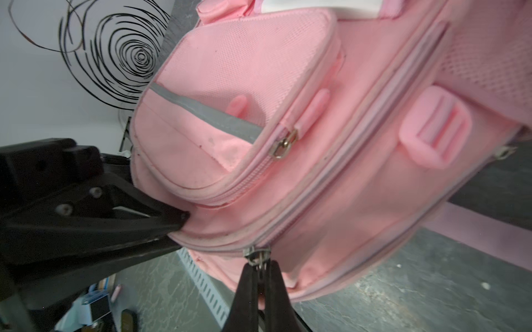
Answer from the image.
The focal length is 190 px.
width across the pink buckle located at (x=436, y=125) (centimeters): 2.7
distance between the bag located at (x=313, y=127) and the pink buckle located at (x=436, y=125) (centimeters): 5.2
